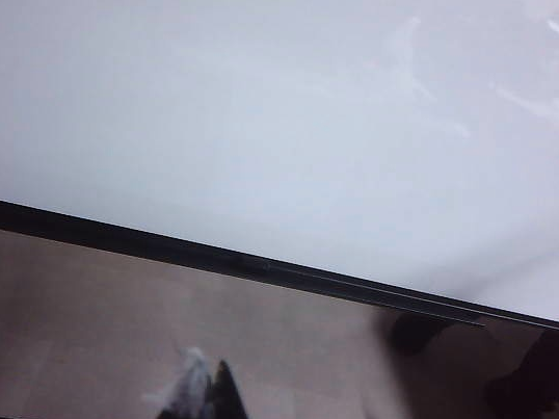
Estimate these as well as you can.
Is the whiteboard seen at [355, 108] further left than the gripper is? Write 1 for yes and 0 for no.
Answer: 0
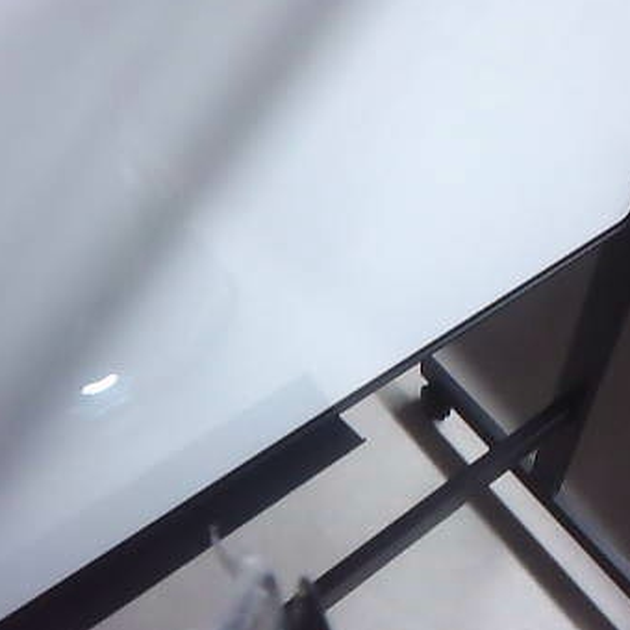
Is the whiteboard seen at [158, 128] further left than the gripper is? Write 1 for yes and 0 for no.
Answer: 1
